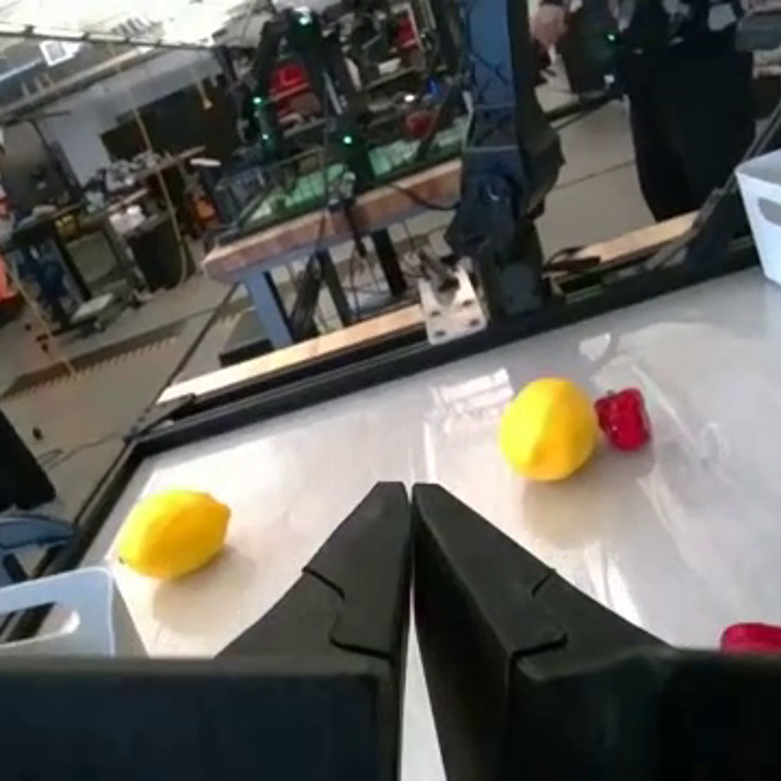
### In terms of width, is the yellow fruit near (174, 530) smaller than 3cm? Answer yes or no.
No

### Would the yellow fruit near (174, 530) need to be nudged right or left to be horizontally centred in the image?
Right

